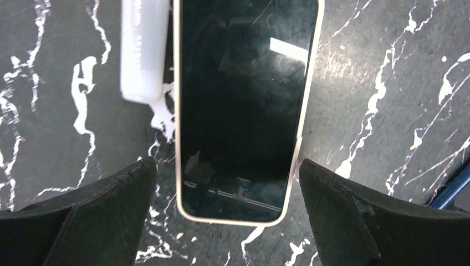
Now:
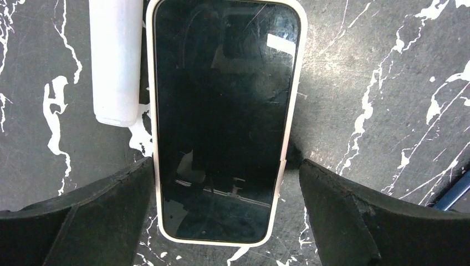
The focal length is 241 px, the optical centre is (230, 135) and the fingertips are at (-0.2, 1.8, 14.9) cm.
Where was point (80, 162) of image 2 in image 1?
[104, 141]
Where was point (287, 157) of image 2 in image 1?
[303, 137]
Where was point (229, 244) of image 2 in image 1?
[244, 223]
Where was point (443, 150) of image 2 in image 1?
[455, 130]
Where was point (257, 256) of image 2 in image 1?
[271, 238]
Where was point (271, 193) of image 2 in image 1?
[284, 181]
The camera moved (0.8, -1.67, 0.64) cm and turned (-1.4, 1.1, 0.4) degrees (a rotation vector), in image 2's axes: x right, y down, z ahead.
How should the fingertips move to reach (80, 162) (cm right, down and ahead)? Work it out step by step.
In image 1: (104, 141)
Lens distortion: small
With the camera's turn undone = (104, 141) rotated by (1.4, -1.1, -0.4) degrees = (98, 136)
Disparity in y = 136 − 162 = -26 px
Pixels from centre = 136 − 135 = 1 px
Depth = (focal length × move down − pixels from centre × move ahead) / disparity = (241 × (-1.67) − 1 × 0.64) / (-26) = (-402.47 − 0.64) / (-26) = -403.11 / (-26) = 15.5 cm
Right of the camera ≈ -9.8 cm
Down from the camera ≈ 1.8 cm
Offset = (right, down, depth) − fingertips = (-9.8, 1.8, 15.5) − (-0.2, 1.8, 14.9) = (-9.6, 0.0, 0.6) cm
If I closed now, would that point be between the fingertips? no
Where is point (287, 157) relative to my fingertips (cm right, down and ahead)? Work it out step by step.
In image 1: (303, 137)
Lens distortion: small
With the camera's turn undone = (303, 137) rotated by (1.4, -1.1, -0.4) degrees = (298, 131)
Disparity in y = 131 − 157 = -26 px
Pixels from centre = 131 − 135 = -4 px
Depth = (focal length × move down − pixels from centre × move ahead) / disparity = (241 × (-1.67) − (-4) × 0.64) / (-26) = (-402.47 − (-2.56)) / (-26) = -399.91 / (-26) = 15.4 cm
Right of the camera = (x − centre x) × depth / focal length = (287 − 230) × 15.4 / 241 = 3.6 cm
Down from the camera = (y − centre y) × depth / focal length = (157 − 135) × 15.4 / 241 = 1.4 cm
Offset = (right, down, depth) − fingertips = (3.6, 1.4, 15.4) − (-0.2, 1.8, 14.9) = (3.8, -0.4, 0.5) cm
If I closed now, would that point be between the fingertips? maybe
